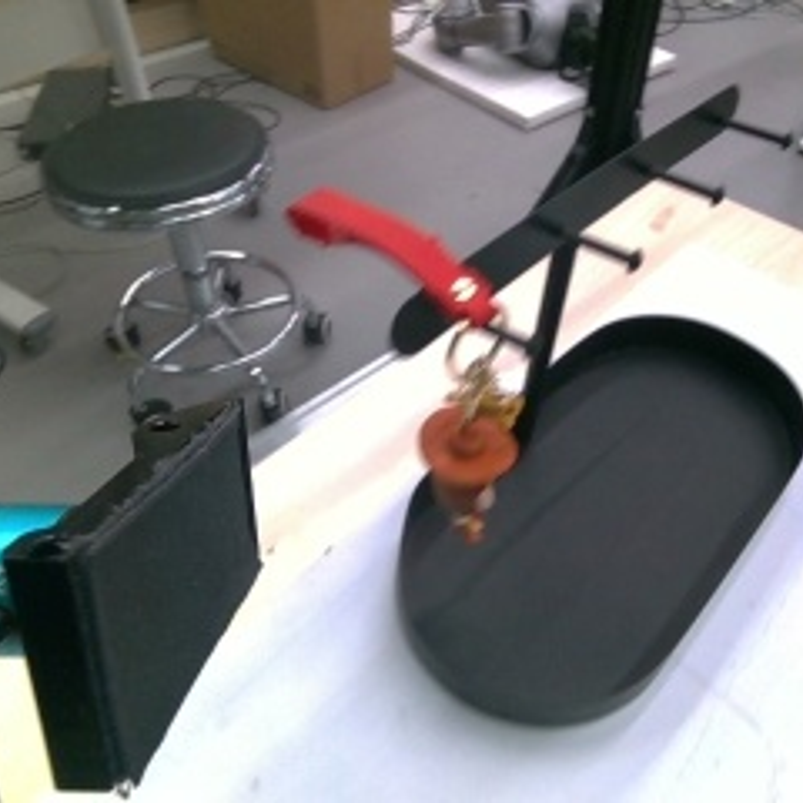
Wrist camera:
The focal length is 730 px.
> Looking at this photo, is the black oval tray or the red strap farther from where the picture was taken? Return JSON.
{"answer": "black oval tray"}
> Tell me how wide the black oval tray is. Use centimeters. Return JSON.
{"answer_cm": 13.5}
